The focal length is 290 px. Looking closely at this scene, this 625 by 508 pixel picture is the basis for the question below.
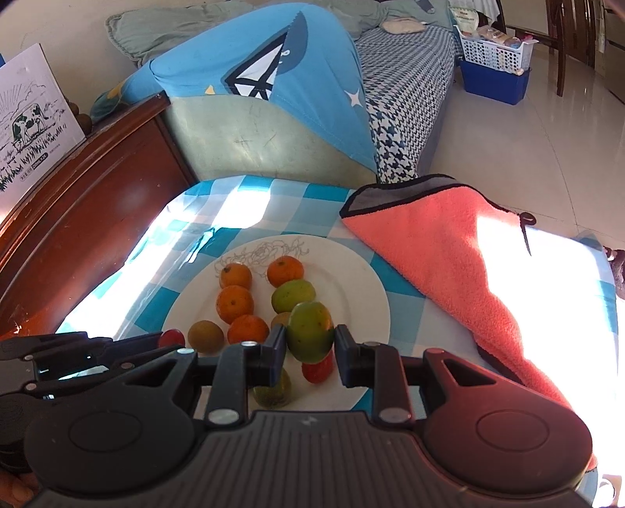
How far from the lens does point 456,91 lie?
1.291m

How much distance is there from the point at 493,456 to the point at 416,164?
20.70 inches

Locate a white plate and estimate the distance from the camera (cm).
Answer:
[359, 281], 23.7 cm

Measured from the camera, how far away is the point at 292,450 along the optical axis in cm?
4.7

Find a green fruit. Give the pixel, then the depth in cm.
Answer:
(309, 331), 13.7 cm

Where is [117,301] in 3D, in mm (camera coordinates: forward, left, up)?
(325, 255, -51)

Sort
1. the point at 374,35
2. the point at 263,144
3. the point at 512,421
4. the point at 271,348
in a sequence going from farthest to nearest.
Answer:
the point at 374,35 > the point at 263,144 > the point at 271,348 > the point at 512,421

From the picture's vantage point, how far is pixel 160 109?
1.194 ft

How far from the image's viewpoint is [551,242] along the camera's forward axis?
216 millimetres

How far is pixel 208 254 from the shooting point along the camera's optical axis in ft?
1.089

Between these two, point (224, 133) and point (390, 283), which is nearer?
point (390, 283)

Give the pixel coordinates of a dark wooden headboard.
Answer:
(78, 219)

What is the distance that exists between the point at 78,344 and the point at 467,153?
3.832 ft

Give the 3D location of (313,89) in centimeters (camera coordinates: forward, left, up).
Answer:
(27.4, -0.5, 18.6)

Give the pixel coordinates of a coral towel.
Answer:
[461, 254]

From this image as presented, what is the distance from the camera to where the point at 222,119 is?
1.174 ft

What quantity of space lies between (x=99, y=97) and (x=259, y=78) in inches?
20.44

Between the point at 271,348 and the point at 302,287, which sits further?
the point at 302,287

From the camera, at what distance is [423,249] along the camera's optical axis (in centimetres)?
24.1

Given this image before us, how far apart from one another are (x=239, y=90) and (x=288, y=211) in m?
0.167

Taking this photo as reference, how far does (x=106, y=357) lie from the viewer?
154 mm
